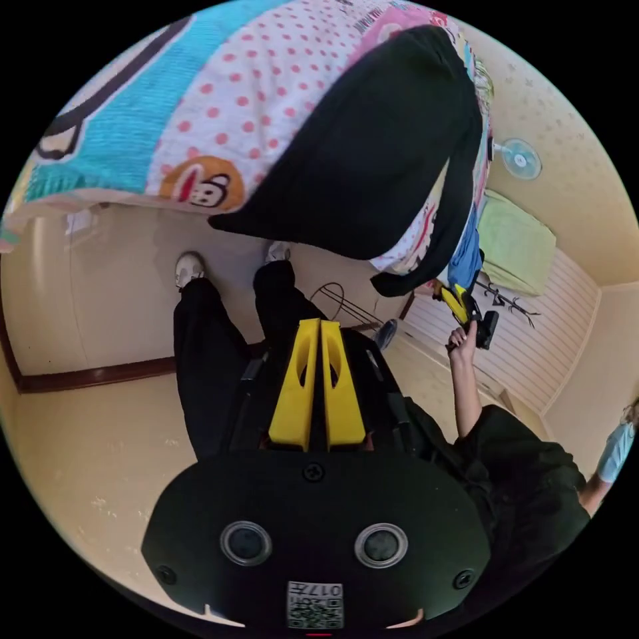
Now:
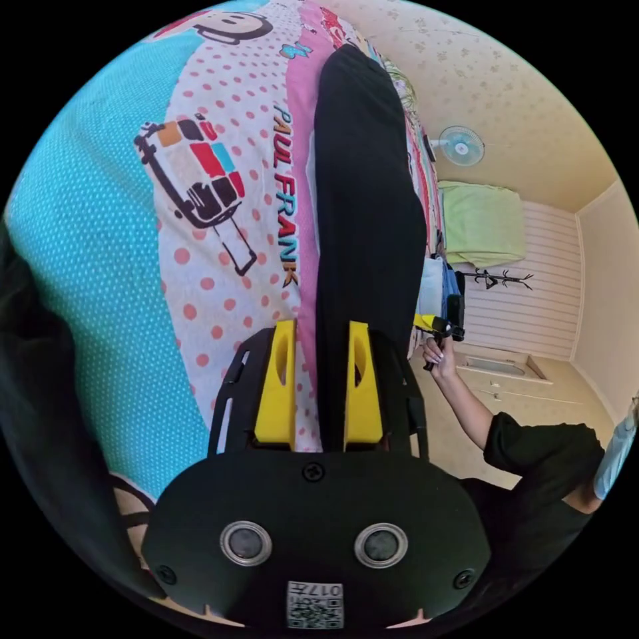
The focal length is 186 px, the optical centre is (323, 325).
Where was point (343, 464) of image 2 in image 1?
on the gripper
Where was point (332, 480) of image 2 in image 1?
on the gripper
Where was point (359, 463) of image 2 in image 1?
on the gripper
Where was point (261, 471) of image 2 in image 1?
on the gripper
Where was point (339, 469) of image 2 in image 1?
on the gripper
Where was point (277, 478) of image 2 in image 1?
on the gripper
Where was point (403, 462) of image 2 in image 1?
on the gripper
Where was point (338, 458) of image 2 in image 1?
on the gripper
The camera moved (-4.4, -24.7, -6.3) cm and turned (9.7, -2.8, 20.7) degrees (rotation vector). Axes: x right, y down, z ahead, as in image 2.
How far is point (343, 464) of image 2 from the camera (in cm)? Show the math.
Match in image 1: it moves with the camera, so can't triangulate
Depth by eye: about 4.8 cm
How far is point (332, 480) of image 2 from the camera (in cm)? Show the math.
Match in image 1: it moves with the camera, so can't triangulate
Depth by eye: about 4.4 cm
